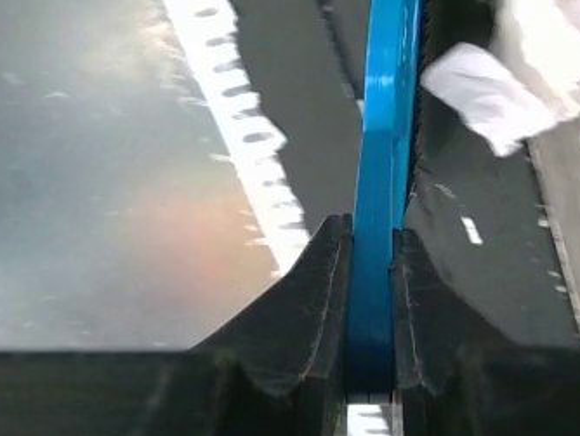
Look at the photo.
Operator: What depth would a depth sensor at the camera report for the surface at x=214, y=261 (cm)?
Robot: It's roughly 34.4 cm from the lens.
Operator: Could you figure out which of the surface at x=18, y=435 and the surface at x=348, y=72 is farther away?
Robot: The surface at x=348, y=72 is further away.
Operator: Where along the depth axis is the surface at x=395, y=96, counting from the camera (cm)?
Robot: Roughly 14.3 cm from the viewpoint.
